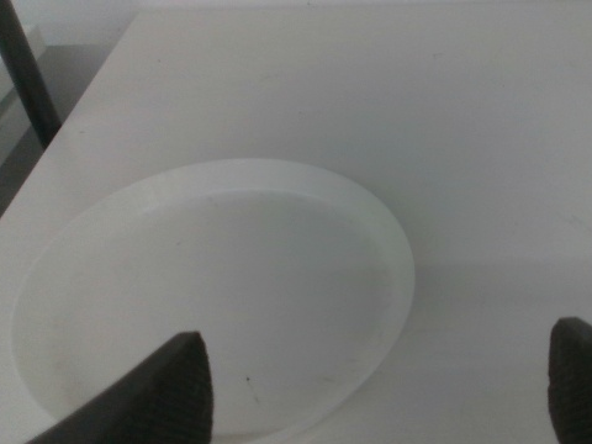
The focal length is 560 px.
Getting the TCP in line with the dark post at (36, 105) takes 24 cm to the left and 0 cm up.
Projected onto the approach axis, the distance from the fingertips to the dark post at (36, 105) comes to 30 cm.
